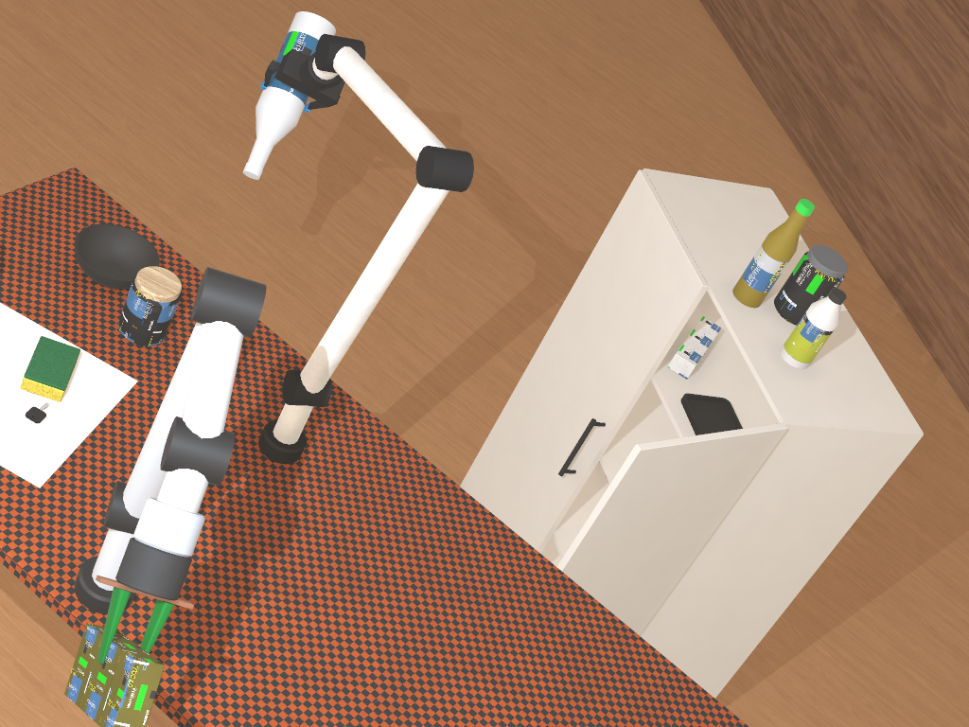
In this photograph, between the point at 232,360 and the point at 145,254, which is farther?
the point at 145,254

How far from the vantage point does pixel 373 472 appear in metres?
2.86

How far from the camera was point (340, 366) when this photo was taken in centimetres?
411.3

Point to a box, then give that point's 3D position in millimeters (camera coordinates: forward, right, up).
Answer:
(114, 681), at (1942, -426, -365)

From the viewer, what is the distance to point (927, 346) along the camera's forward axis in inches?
208.26

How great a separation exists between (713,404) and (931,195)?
231.0 centimetres

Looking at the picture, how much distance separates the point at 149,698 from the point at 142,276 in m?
1.04

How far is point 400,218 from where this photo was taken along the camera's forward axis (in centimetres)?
240.8

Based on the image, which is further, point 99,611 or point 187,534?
point 99,611

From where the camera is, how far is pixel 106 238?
298.1cm

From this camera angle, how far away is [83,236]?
2942 millimetres

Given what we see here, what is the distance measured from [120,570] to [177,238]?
2.33m

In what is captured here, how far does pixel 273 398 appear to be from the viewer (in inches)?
113.92

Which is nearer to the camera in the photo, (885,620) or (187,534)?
(187,534)

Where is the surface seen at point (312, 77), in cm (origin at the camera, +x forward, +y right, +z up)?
(270.5, -27.5, 45.8)

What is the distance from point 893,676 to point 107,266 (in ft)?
7.23

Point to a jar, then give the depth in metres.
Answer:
(149, 306), 2.796 metres

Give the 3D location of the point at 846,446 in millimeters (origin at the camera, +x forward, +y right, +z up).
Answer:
(3045, 652, -149)

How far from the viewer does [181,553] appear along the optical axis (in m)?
1.98
